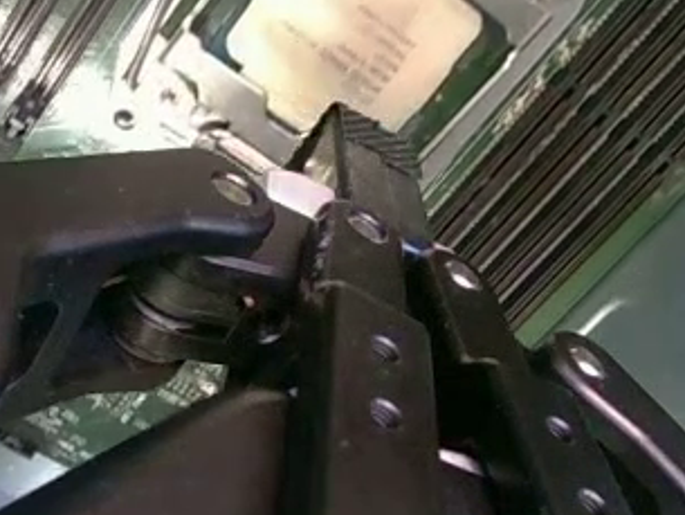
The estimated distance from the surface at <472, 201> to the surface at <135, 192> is 12.7 cm.
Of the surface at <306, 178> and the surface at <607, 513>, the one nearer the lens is the surface at <607, 513>.
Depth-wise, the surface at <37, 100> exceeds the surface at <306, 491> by 12.3 cm.
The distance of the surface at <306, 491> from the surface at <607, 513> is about 3.3 cm.
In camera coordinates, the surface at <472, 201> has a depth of 21.6 cm.
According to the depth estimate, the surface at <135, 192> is 10.2 cm from the camera.
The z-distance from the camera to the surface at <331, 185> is 14.7 cm.
